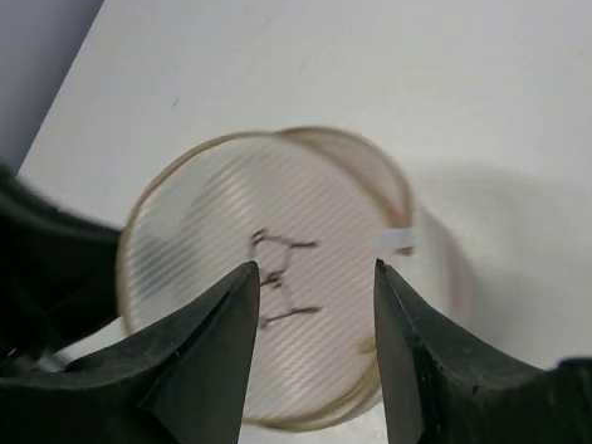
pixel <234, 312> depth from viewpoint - 0.116 metres
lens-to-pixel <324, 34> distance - 0.513 metres
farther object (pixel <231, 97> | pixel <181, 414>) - pixel <231, 97>
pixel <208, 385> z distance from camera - 0.094 metres
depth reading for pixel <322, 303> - 0.274 metres
